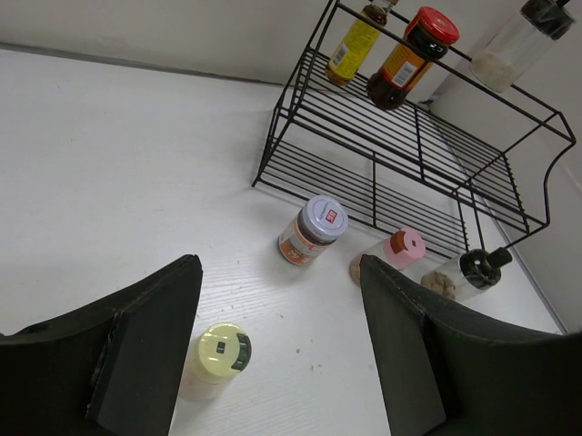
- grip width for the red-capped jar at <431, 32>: 5 centimetres
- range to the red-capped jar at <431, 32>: 46 centimetres
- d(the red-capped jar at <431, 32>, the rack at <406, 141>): 37 centimetres
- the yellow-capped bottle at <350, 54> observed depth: 49 centimetres
